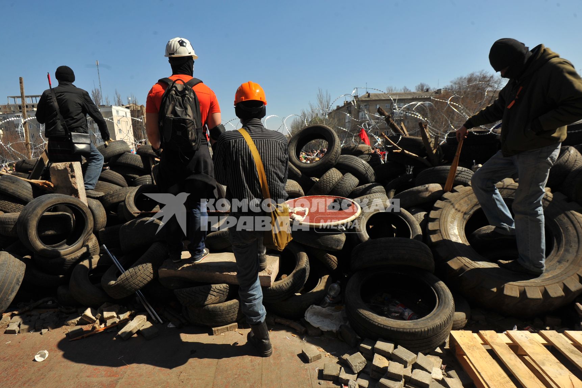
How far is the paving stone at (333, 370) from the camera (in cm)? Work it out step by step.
Endpoints: (331, 362), (331, 381)
Physical size ≈ 17.2 cm
Apparent size = 381 - 362 = 19 px
Focal length ≈ 320 px
Depth = focal length · physical size / apparent size = 320 · 17.2 / 19 = 289.7 cm
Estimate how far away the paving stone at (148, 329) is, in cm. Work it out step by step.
Endpoints: (145, 323), (157, 335)
Physical size ≈ 20.2 cm
Apparent size = √((157 - 145)² + (335 - 323)²) = 17 px
Depth = focal length · physical size / apparent size = 320 · 20.2 / 17 = 380.2 cm
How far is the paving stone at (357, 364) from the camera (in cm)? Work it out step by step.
Endpoints: (350, 355), (362, 369)
Physical size ≈ 17.6 cm
Apparent size = √((362 - 350)² + (369 - 355)²) = 18 px
Depth = focal length · physical size / apparent size = 320 · 17.6 / 18 = 312.9 cm
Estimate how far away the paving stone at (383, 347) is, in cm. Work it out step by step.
Endpoints: (374, 344), (392, 351)
Physical size ≈ 18.0 cm
Apparent size = √((392 - 374)² + (351 - 344)²) = 19 px
Depth = focal length · physical size / apparent size = 320 · 18.0 / 19 = 303.2 cm
